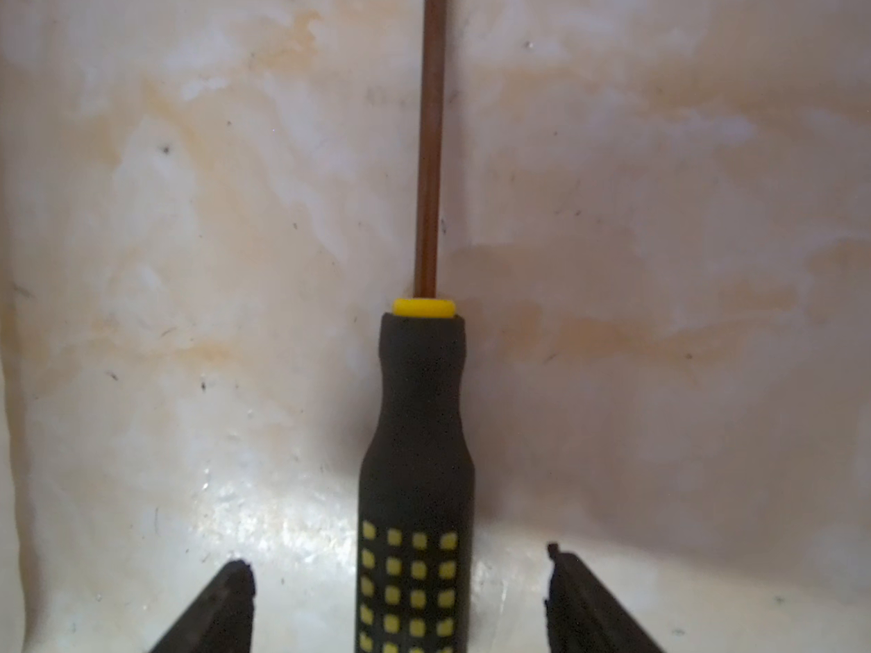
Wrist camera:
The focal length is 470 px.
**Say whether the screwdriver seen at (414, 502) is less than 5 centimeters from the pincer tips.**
yes

